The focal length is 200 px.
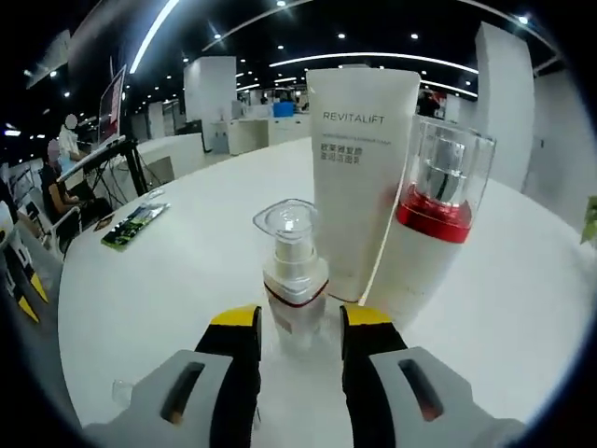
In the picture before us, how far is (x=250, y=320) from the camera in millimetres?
83

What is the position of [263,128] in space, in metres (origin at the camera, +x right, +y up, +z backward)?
(-0.716, 1.808, -3.539)

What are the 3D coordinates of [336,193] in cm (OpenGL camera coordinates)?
(1.9, 1.4, -10.1)

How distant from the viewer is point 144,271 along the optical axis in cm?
19.9

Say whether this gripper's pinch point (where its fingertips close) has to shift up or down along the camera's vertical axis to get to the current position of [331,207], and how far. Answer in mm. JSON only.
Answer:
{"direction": "up", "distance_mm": 62}

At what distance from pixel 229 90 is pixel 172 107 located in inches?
72.27

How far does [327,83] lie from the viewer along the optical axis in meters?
0.081

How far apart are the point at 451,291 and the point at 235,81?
5.230 m

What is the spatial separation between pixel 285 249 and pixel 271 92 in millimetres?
5712

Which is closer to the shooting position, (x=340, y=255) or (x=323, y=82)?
(x=323, y=82)

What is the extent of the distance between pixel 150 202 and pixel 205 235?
0.879 feet

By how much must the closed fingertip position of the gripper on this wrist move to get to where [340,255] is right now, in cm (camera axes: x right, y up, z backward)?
(1.4, 3.4, 1.0)

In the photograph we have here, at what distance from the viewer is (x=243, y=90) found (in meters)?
4.469

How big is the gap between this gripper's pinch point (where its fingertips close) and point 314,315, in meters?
0.034

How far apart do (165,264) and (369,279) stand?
9.60 inches

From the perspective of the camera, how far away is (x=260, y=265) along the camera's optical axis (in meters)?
0.217

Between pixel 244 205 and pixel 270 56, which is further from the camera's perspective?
pixel 270 56

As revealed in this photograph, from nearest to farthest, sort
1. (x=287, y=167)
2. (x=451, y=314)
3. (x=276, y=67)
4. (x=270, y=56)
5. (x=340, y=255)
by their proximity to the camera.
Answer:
(x=340, y=255), (x=451, y=314), (x=287, y=167), (x=270, y=56), (x=276, y=67)

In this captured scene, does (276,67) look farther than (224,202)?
Yes

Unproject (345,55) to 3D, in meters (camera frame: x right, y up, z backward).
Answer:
(1.191, 4.311, -3.717)

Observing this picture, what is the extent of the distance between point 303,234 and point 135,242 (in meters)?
0.335

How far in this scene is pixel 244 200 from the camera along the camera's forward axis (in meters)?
0.358

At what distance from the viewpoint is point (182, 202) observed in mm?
372

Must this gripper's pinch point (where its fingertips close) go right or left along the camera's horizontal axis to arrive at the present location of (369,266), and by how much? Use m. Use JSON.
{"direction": "right", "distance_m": 0.032}

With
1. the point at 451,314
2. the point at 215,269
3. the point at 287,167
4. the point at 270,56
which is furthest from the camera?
the point at 270,56

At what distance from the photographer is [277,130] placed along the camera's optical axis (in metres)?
2.686

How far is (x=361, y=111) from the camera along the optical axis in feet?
0.255
